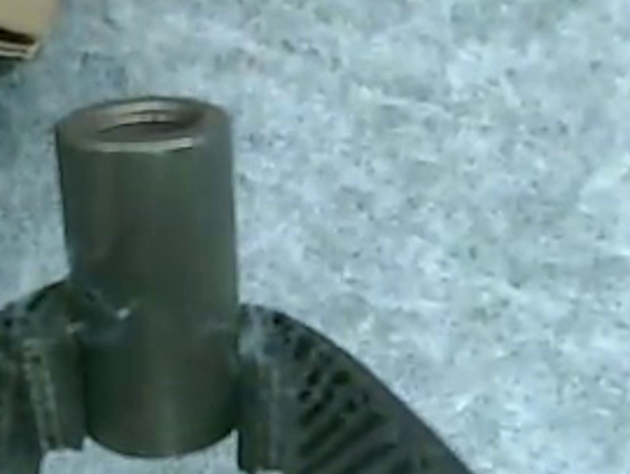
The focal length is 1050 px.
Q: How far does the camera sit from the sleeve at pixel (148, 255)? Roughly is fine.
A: Approximately 4in
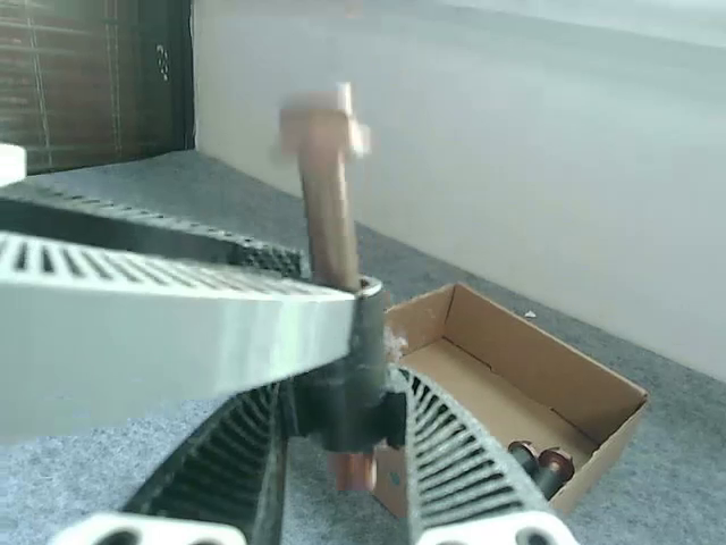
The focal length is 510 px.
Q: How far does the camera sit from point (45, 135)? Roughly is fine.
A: Approximately 24in
